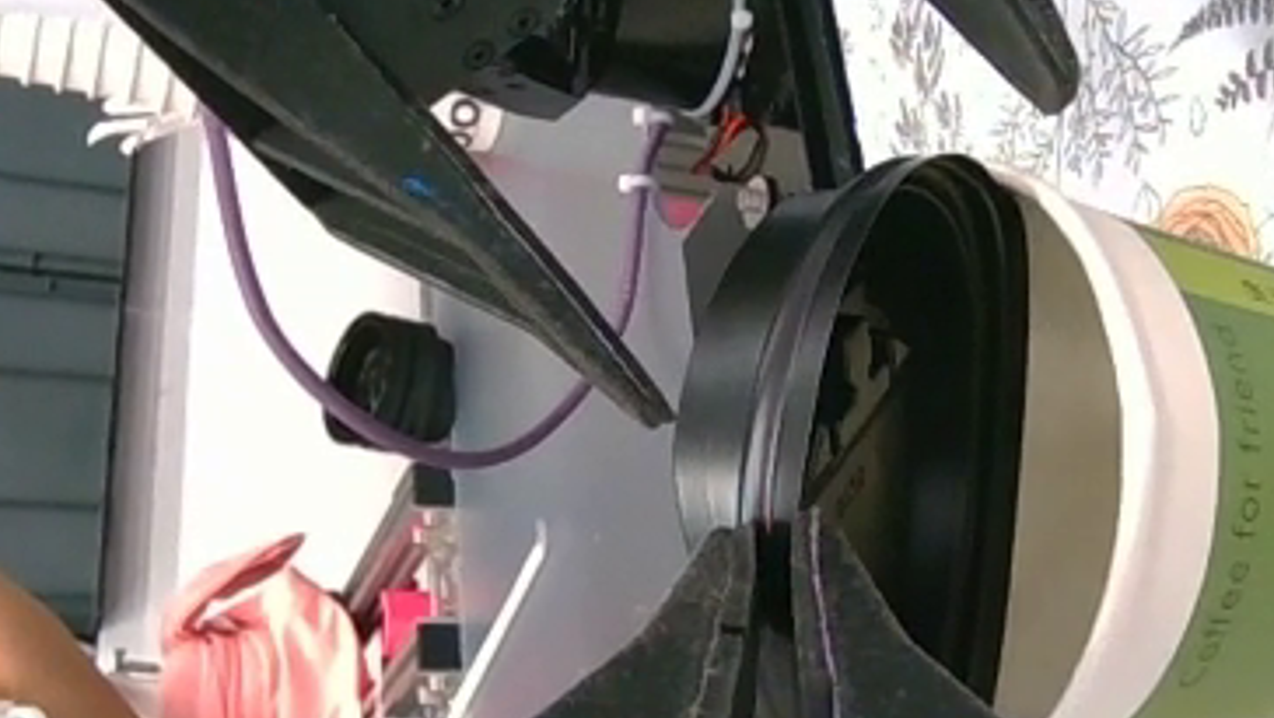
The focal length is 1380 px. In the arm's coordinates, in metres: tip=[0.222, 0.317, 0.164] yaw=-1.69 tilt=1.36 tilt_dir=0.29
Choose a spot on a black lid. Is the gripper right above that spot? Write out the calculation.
Black lid: pixel (862, 344)
Going straight down, the gripper lands at: (1002, 571)
Error right in the image: about -0.002 m
Error up in the image: about 0.026 m
Image right, in the arm's axes = (cos(yaw), sin(yaw)) = (cos(-1.69), sin(-1.69)) = (-0.119, -0.993)
Image up, in the arm's axes = (-sin(yaw), cos(yaw)) = (0.993, -0.119)
Move = error right * image right + error up * image up = -0.002 * (-0.119, -0.993) + 0.026 * (0.993, -0.119) = (0.026, -0.001) m
Goal = tip + move = (0.222, 0.317) + (0.026, -0.001) = (0.248, 0.316) m
Distance to move = sqrt(0.026^2 + (-0.001)^2) = 0.026 m
Lined up (within 0.02 m)? 0.026 >= 0.02, so no
